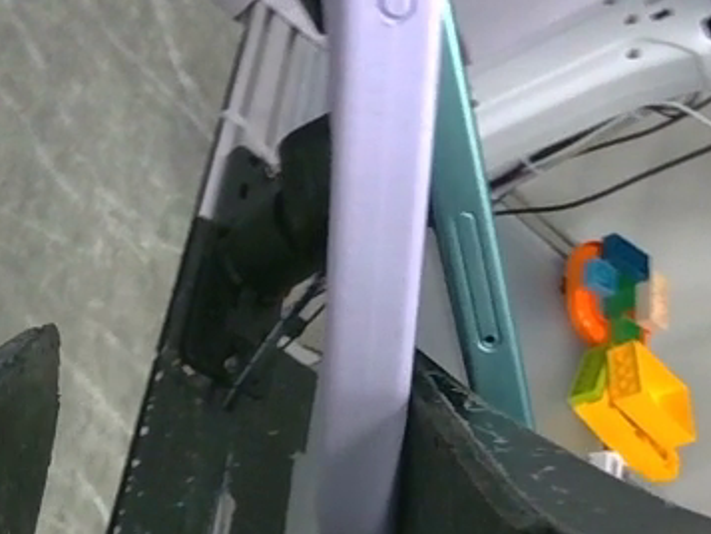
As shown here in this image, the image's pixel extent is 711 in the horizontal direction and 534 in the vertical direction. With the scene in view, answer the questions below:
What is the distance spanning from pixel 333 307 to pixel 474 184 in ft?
0.081

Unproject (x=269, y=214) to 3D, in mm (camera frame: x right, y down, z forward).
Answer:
(-58, -35, 567)

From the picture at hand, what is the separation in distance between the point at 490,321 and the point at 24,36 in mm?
529

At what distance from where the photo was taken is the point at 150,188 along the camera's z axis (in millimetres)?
586

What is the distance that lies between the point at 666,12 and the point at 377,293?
1.293 ft

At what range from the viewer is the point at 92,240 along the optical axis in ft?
1.736

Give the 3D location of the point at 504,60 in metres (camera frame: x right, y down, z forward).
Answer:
(0.081, -0.114, 0.486)

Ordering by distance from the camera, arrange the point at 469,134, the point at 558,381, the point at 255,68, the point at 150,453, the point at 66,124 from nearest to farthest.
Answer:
the point at 469,134 < the point at 150,453 < the point at 66,124 < the point at 255,68 < the point at 558,381

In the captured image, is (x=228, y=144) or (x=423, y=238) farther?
(x=228, y=144)

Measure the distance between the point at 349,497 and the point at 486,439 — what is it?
34 mm

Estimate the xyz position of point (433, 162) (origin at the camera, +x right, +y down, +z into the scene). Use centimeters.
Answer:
(0.9, -1.3, 10.9)

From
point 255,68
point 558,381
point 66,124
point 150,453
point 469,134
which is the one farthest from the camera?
point 558,381

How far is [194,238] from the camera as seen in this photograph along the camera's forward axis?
59.6 centimetres

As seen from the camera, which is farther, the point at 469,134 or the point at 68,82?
the point at 68,82

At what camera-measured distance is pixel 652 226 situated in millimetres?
1171

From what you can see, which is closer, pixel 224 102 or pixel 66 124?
pixel 66 124

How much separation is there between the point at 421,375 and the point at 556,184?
79.1 cm

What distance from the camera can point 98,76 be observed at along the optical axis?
0.594m

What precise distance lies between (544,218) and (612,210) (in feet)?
0.586

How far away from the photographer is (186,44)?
0.680m

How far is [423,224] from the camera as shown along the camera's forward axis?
10.9 centimetres

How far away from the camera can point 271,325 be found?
59.5cm

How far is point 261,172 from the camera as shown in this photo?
26.14 inches
